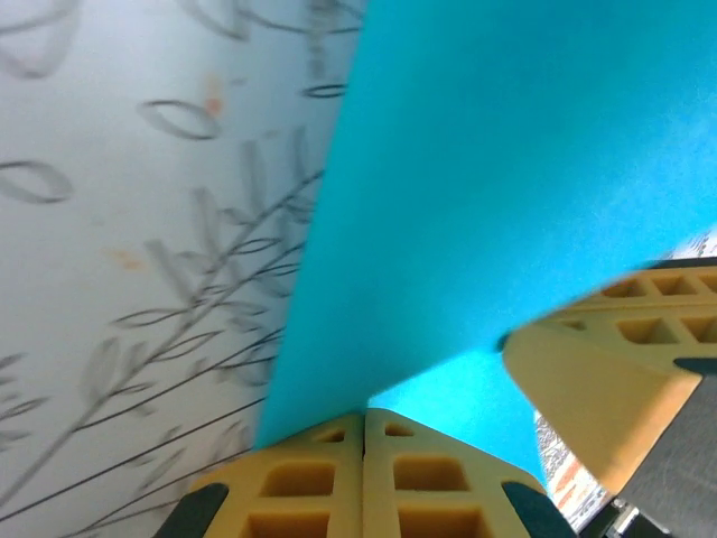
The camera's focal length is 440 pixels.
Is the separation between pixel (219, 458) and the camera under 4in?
yes
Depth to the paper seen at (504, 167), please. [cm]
around 8.1cm
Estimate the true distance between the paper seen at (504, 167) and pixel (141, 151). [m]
around 0.061m
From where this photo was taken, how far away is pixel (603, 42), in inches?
around 3.1in
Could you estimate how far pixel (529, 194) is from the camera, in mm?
around 91mm
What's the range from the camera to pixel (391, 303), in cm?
around 8.0cm
